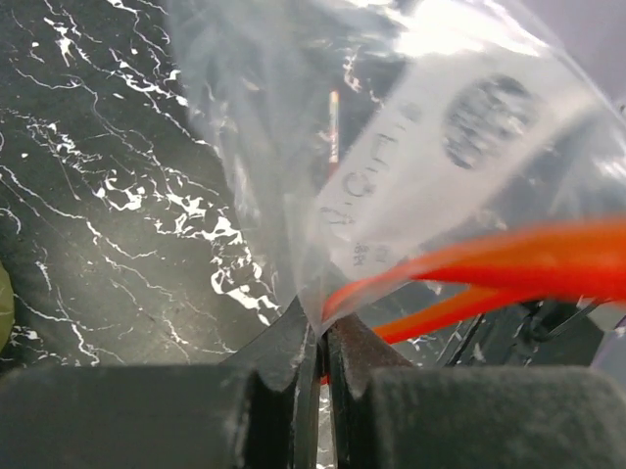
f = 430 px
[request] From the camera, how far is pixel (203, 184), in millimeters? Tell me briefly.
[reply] Estimated at 416 millimetres.
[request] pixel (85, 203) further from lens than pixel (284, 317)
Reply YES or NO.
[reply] YES.
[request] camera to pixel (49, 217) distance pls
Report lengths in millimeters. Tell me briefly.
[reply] 372 millimetres from the camera.
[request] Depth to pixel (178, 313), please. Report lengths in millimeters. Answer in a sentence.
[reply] I'd estimate 368 millimetres.
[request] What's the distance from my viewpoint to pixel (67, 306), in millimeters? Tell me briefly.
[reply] Approximately 350 millimetres.
